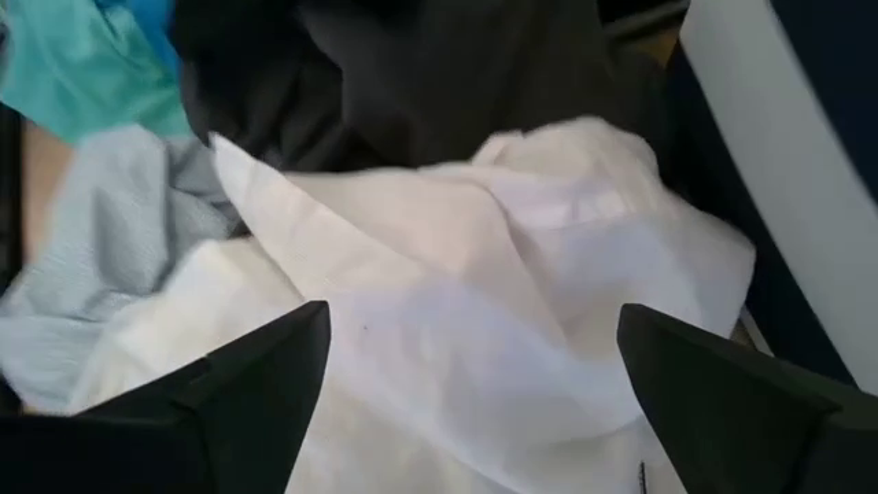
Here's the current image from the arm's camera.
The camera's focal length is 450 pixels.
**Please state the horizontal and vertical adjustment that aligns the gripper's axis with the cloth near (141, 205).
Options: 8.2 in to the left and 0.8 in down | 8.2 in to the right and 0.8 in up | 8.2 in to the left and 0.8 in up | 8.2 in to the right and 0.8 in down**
8.2 in to the left and 0.8 in down

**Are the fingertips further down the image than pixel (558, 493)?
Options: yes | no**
no

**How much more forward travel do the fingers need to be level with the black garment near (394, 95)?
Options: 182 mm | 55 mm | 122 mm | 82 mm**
122 mm

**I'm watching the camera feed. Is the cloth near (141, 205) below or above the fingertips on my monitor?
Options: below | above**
above

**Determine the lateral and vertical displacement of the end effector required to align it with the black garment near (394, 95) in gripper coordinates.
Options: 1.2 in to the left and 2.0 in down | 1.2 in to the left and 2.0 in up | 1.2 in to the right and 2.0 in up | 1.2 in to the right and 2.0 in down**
1.2 in to the left and 2.0 in up

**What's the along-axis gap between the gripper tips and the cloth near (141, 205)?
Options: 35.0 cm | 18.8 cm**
18.8 cm

